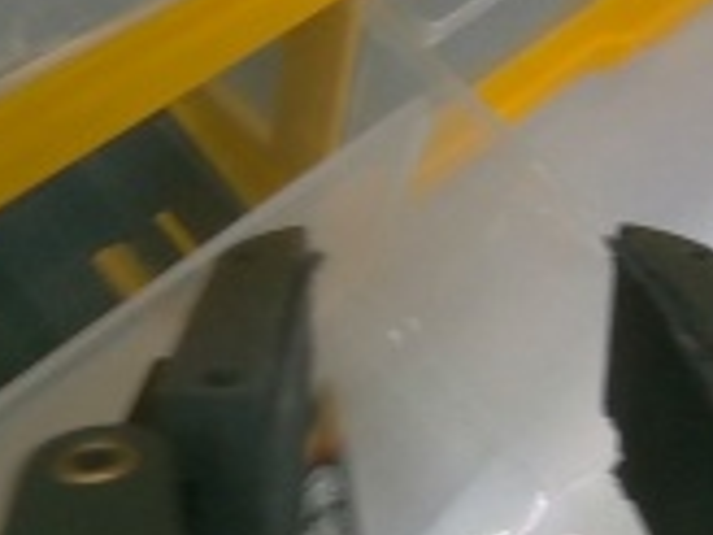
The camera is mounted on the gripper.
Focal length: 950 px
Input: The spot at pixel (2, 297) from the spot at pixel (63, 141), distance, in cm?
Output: 11.0 centimeters
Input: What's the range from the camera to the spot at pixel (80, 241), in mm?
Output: 224 millimeters
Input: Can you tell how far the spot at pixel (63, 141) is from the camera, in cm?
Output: 11.9 centimeters
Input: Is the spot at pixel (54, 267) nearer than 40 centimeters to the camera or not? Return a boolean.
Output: True
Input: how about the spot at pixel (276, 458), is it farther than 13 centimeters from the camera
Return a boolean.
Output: False
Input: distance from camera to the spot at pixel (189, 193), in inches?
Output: 9.1 inches
